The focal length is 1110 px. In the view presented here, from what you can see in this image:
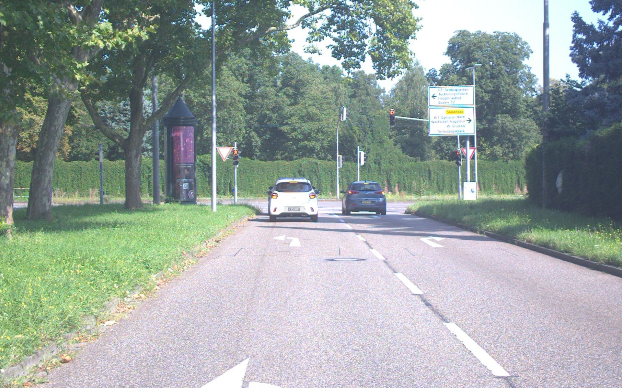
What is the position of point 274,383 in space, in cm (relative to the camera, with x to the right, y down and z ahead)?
(-25, 138, 791)

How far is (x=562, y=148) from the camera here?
40.8 metres

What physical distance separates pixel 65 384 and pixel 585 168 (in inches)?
1205

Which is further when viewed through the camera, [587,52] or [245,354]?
[587,52]

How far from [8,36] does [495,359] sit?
16.1 metres

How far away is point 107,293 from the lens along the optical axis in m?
12.1

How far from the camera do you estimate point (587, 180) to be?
36522 millimetres

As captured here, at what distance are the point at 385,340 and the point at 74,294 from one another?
3.26 meters

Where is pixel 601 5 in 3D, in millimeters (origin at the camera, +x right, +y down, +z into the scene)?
(10021, -6310, 37995)

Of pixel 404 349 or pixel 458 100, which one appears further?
pixel 458 100

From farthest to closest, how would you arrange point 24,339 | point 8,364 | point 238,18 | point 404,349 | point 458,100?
point 458,100
point 238,18
point 404,349
point 24,339
point 8,364

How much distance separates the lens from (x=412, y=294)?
14209mm

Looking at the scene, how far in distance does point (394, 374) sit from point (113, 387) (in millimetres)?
2107

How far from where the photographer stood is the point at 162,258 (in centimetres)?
1615

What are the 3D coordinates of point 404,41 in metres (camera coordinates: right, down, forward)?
(3.73, -5.75, 43.23)

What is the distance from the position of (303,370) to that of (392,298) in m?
5.29

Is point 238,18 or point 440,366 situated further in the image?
point 238,18

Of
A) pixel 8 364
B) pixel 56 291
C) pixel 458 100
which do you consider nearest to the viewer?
pixel 8 364

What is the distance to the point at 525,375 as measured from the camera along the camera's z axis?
837 centimetres

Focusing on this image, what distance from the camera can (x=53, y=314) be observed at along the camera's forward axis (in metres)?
9.37

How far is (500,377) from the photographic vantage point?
26.8 feet

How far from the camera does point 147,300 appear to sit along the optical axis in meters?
13.4

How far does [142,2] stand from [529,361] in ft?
82.3
